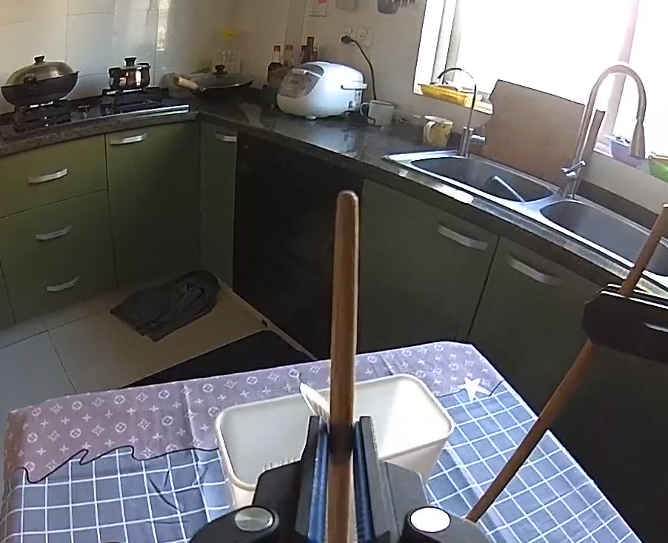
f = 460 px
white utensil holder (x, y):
(409, 419)
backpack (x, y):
not in frame
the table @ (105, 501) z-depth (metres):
0.34
